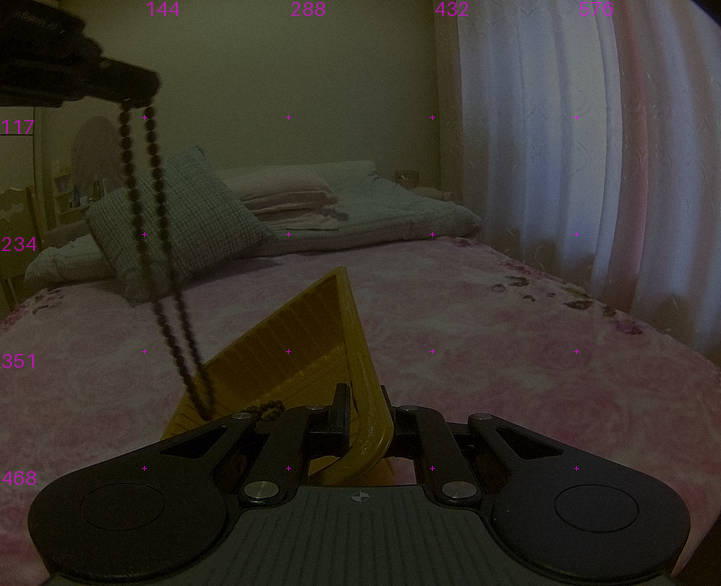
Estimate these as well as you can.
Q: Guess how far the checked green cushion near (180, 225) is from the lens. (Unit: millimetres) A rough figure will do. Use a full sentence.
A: The range from the camera to the checked green cushion near (180, 225) is 701 mm.
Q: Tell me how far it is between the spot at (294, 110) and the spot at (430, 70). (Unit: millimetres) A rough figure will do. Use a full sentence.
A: The real-world distance between the spot at (294, 110) and the spot at (430, 70) is approximately 1030 mm.
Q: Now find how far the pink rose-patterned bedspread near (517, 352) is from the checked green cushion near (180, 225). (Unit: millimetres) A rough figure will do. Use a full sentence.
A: As the crow flies, the checked green cushion near (180, 225) to the pink rose-patterned bedspread near (517, 352) is 750 mm.
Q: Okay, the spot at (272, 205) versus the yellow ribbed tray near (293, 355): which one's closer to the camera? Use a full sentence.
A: In the comparison between the spot at (272, 205) and the yellow ribbed tray near (293, 355), the closer to the camera is the yellow ribbed tray near (293, 355).
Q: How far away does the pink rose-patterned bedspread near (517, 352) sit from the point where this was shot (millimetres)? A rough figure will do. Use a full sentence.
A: The depth of the pink rose-patterned bedspread near (517, 352) is 424 mm.
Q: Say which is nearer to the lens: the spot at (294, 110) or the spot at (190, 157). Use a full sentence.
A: Of the two, the spot at (294, 110) and the spot at (190, 157), the one nearest the camera is the spot at (190, 157).
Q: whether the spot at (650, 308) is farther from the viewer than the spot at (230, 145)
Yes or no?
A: no
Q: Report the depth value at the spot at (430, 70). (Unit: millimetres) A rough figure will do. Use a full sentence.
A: The z-distance from the camera to the spot at (430, 70) is 1931 mm.
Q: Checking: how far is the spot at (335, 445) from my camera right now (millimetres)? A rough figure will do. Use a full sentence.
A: In this image, the depth of the spot at (335, 445) is roughly 87 mm.
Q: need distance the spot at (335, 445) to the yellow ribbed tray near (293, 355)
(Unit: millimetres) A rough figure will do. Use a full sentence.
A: From the spot at (335, 445) to the yellow ribbed tray near (293, 355) it is 250 mm.
